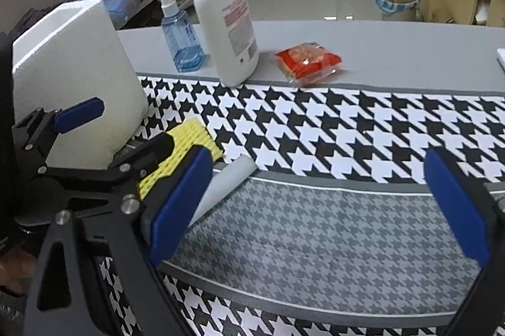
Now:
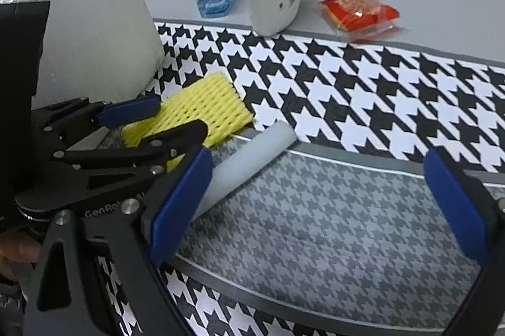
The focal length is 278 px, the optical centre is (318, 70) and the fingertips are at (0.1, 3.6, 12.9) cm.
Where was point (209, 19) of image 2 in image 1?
[184, 73]
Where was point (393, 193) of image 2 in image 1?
[334, 205]
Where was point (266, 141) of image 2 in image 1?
[233, 171]
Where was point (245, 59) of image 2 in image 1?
[215, 107]
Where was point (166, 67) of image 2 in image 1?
[150, 116]
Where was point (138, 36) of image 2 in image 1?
[126, 90]
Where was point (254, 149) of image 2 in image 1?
[223, 177]
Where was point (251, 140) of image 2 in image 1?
[221, 171]
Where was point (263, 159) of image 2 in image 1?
[231, 185]
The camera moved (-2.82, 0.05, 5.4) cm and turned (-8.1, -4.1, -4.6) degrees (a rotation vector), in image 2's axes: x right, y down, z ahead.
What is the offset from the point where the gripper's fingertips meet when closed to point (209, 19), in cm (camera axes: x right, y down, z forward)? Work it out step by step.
Match in image 1: (184, 73)
Lens distortion: too large to triangulate
Depth ~ 33.0 cm
Right of the camera ~ -13.8 cm
Down from the camera ~ -6.6 cm
From the fingertips = (right, down, depth) - fingertips = (-13.8, -6.6, 33.0) - (0.1, 3.6, 12.9) = (-13.9, -10.2, 20.1) cm
Is that point where the fingertips would close? no
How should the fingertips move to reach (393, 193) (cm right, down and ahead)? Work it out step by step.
Match in image 1: (334, 205)
Lens distortion: too large to triangulate
Depth ~ 16.4 cm
Right of the camera ~ 4.9 cm
Down from the camera ~ 8.0 cm
From the fingertips = (right, down, depth) - fingertips = (4.9, 8.0, 16.4) - (0.1, 3.6, 12.9) = (4.8, 4.4, 3.5) cm
Is that point where the fingertips would close? no
